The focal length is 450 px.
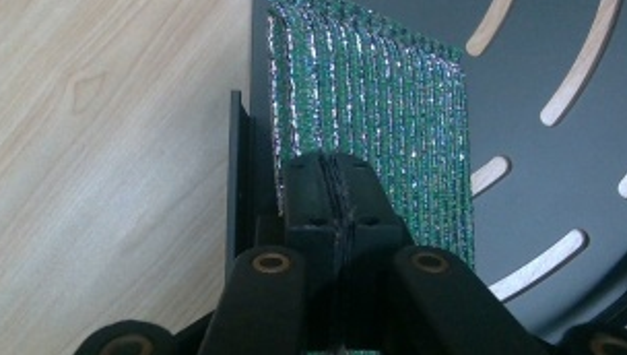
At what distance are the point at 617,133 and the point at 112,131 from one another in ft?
0.675

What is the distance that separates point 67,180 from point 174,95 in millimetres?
58

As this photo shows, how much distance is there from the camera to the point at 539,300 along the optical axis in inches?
7.01

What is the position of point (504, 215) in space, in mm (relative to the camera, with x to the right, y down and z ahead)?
(75, 15, 181)

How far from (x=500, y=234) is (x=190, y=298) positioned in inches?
4.94

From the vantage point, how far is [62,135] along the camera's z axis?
0.184m

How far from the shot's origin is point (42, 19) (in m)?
0.189

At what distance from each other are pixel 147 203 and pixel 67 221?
35 millimetres

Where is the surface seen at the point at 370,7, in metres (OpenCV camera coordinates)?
(0.023, -0.071, 0.189)

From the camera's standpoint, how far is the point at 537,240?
0.180 m

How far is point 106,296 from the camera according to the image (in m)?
0.178

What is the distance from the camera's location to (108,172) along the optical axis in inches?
7.20

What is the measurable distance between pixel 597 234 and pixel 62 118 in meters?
0.222

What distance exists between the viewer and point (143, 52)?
0.617 feet

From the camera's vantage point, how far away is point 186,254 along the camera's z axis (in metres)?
0.180

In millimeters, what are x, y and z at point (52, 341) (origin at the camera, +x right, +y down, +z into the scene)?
(-107, 67, 176)

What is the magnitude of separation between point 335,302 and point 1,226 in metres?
0.167

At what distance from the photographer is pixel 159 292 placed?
178 millimetres
